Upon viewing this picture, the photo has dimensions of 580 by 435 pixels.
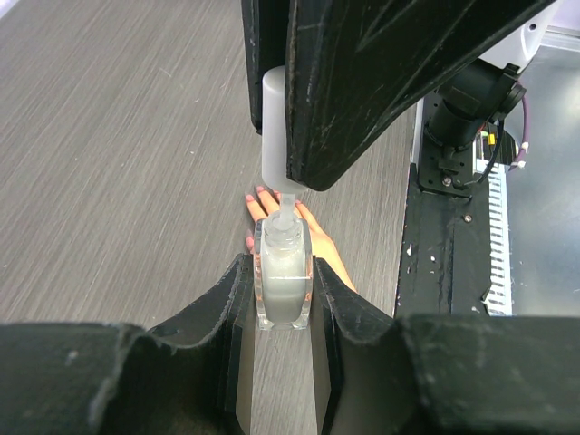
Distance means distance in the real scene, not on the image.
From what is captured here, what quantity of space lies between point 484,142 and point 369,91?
1.664 feet

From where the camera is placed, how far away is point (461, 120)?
43.8 cm

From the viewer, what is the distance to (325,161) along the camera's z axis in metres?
0.088

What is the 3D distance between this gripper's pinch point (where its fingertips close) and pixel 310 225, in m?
0.262

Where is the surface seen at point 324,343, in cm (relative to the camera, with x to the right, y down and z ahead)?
(0.8, 2.7, 7.8)

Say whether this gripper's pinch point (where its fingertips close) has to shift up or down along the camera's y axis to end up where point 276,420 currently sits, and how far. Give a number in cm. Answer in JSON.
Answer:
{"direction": "down", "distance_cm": 17.3}

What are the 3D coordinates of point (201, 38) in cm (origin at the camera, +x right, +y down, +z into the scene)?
(-14.8, -29.9, 58.4)

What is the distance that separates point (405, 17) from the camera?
6.7cm

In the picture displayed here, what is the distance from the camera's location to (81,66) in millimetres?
544

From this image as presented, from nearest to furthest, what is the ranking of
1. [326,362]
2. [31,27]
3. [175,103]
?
[326,362] < [175,103] < [31,27]

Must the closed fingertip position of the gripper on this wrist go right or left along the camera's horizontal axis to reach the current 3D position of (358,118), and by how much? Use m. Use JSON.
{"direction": "right", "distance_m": 0.019}

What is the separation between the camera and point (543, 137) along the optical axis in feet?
1.676

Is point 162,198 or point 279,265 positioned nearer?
point 279,265

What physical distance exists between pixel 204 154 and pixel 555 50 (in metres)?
0.616

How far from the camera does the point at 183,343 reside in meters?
0.062

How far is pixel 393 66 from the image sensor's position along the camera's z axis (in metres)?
0.076

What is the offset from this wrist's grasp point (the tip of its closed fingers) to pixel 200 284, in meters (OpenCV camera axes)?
(-0.096, 0.053, 0.244)

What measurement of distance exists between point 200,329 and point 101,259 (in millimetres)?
382

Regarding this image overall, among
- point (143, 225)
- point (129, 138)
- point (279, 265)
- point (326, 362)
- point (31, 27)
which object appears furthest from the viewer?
point (31, 27)

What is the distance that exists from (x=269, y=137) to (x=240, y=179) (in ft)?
1.232

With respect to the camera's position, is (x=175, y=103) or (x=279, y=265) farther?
(x=175, y=103)

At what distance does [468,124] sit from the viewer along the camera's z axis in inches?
17.30

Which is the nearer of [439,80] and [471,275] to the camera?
[439,80]

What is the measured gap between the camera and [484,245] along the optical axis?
42.6cm

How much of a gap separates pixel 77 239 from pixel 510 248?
0.515 m

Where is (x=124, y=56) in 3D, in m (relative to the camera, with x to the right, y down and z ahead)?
(-0.263, -0.258, 0.557)

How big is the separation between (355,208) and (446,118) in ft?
0.538
